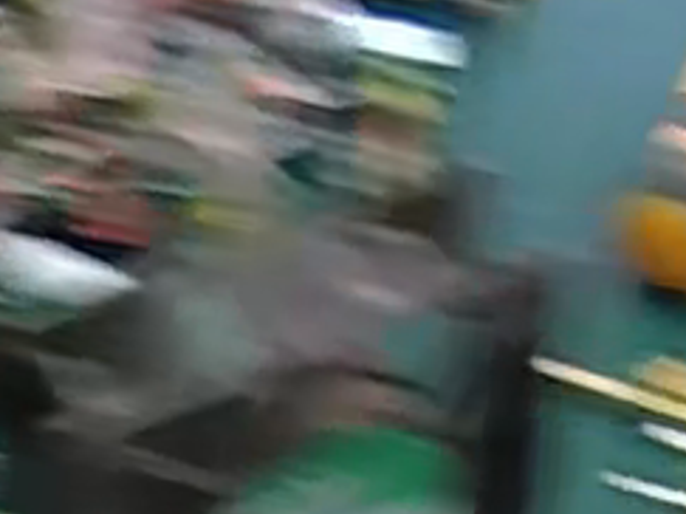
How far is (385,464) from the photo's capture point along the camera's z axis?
44.5 cm

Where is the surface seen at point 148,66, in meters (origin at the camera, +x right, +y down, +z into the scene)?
(-0.056, -0.055, 0.580)

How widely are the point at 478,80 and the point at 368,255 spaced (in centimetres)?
49.0

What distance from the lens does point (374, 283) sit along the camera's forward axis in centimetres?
42.9

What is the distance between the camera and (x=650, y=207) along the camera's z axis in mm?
578

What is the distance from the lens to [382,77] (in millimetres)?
631

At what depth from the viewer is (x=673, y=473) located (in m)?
0.508

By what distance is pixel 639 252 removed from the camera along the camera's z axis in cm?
57.9

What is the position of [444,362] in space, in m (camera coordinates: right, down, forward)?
(0.023, 0.024, 0.444)

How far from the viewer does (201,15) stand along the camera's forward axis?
2.053 ft

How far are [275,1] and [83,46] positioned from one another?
100mm

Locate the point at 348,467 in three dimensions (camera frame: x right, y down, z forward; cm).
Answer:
(0.1, 4.7, 44.0)

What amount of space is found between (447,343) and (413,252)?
0.023m

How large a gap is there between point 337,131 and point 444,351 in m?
0.199

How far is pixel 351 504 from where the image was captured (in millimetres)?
445

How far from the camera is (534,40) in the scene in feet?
3.033
